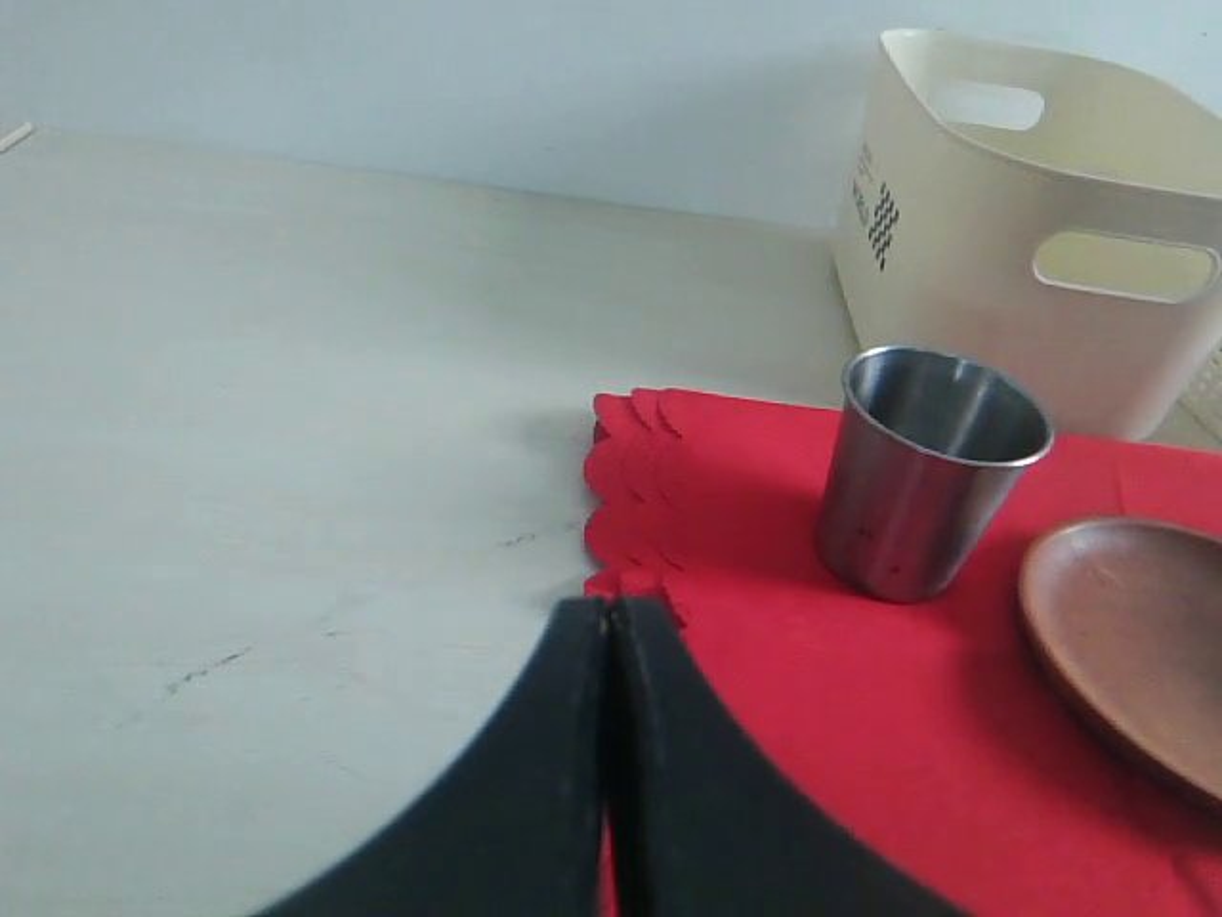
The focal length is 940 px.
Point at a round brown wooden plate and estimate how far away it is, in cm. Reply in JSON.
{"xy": [1121, 593], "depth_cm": 37.4}
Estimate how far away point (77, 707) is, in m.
0.289
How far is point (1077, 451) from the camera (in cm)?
45.5
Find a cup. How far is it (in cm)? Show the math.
Pixel: (940, 434)
Opposite edges: (915, 601), (956, 356)
Apparent size = √((956 − 915)² + (601 − 356)²) = 248 px
Real size ≈ 9.5 cm
Distance from the camera = focal length × real size / apparent size = 940 × 9.5 / 248 = 36.0 cm
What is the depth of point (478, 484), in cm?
39.7
